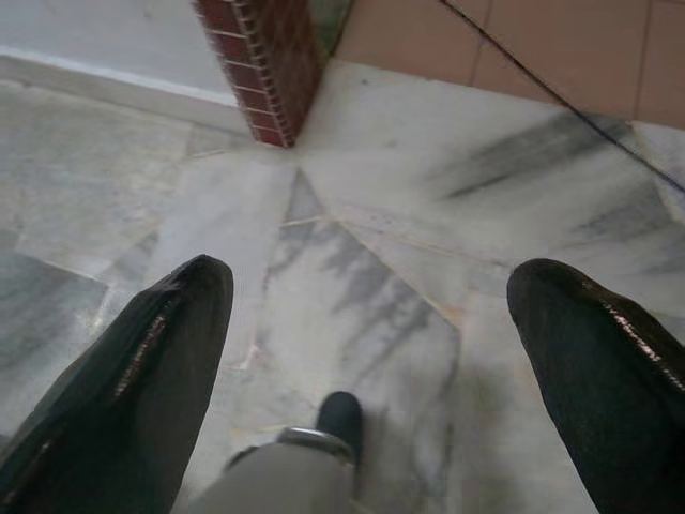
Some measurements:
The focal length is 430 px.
- depth at point (612,296) (m): 0.076
- point (271,242) range from camera (m): 0.719
- point (351,134) depth value (m): 0.771
- point (170,493) distance from viewpoint (m): 0.070
- estimated 3D distance, point (271,242) to point (612,296) (m): 0.665
